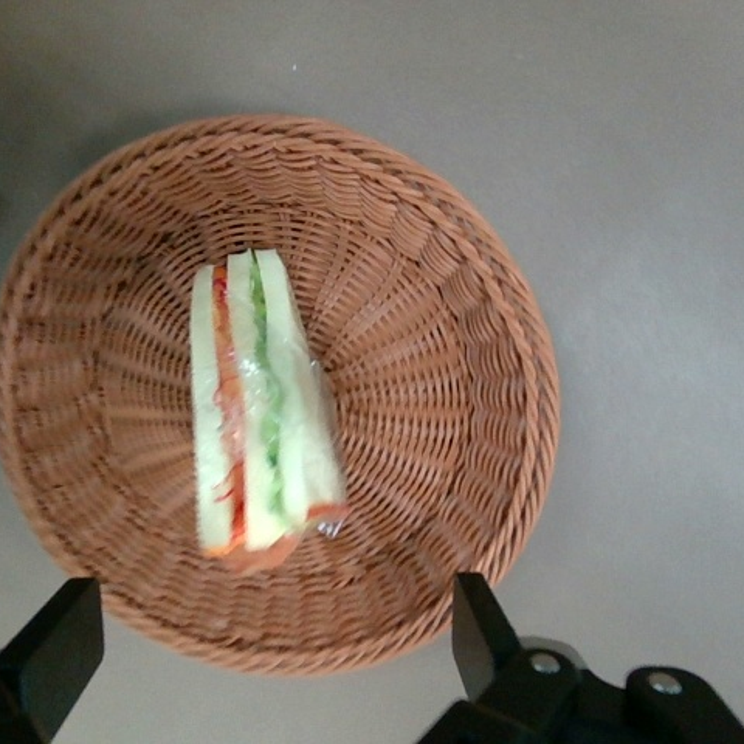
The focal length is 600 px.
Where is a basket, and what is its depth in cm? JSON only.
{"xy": [451, 310], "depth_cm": 32.0}
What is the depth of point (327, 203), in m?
0.31
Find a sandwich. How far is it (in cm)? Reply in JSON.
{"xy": [261, 419], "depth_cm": 25.0}
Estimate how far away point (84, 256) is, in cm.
30.6
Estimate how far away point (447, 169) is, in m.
0.32
